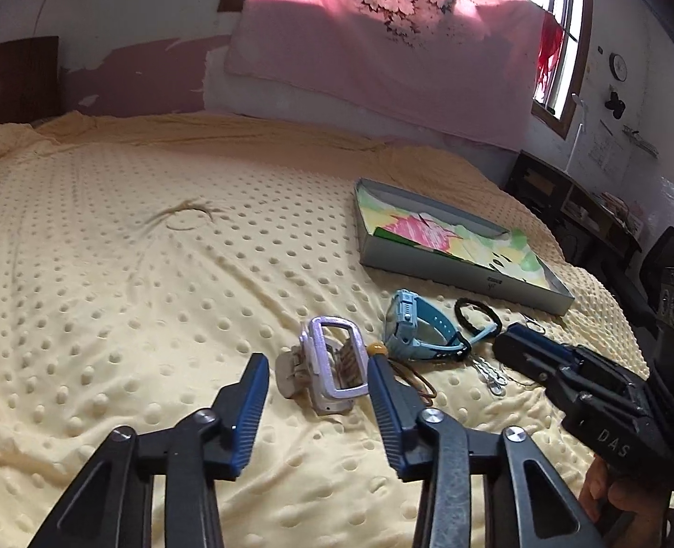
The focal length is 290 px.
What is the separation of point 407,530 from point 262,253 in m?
0.247

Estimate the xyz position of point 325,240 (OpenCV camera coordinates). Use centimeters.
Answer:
(-1.2, -3.7, 32.1)

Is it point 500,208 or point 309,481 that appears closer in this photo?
point 309,481

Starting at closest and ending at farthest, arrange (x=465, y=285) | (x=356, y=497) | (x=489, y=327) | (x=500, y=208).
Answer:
(x=356, y=497)
(x=489, y=327)
(x=465, y=285)
(x=500, y=208)

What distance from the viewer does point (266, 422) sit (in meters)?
0.131

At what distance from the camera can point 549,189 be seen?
956mm

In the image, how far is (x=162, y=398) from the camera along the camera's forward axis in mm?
113

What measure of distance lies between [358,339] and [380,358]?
80 millimetres

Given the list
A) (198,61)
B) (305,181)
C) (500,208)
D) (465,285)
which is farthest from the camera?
(198,61)

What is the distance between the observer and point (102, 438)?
0.085m

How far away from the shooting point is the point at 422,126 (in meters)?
1.087

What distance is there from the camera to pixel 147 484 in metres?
0.052

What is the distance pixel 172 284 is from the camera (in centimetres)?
20.5

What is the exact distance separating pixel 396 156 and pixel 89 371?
3.439 feet

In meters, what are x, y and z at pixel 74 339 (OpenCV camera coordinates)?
(-0.156, 0.037, 0.116)

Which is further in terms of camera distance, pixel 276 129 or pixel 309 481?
pixel 276 129

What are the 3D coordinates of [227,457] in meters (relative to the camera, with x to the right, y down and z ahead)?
(-0.028, 0.047, 0.060)

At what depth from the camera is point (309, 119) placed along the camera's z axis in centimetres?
104.8

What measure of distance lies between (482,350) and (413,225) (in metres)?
0.250

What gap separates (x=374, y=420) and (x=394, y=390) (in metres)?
0.100

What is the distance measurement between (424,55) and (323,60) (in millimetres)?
415

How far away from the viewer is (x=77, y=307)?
5.30 inches

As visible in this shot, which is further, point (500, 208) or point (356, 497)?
point (500, 208)
